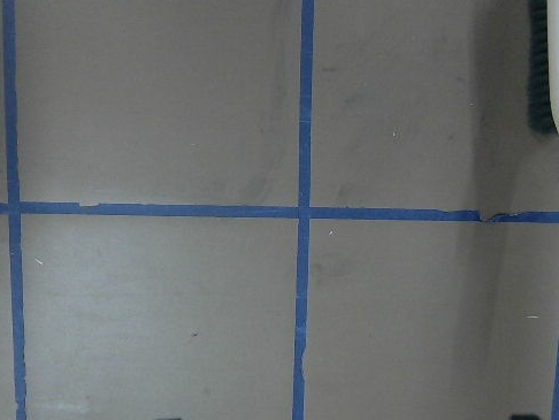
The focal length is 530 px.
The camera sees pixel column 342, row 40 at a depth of 44.7 centimeters.
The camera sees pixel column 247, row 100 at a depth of 45.2 centimeters.
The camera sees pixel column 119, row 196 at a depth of 45.9 centimeters.
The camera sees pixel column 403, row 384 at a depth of 47.0 centimeters.
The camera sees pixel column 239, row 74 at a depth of 45.0 centimeters.
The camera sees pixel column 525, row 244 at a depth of 45.9 centimeters.
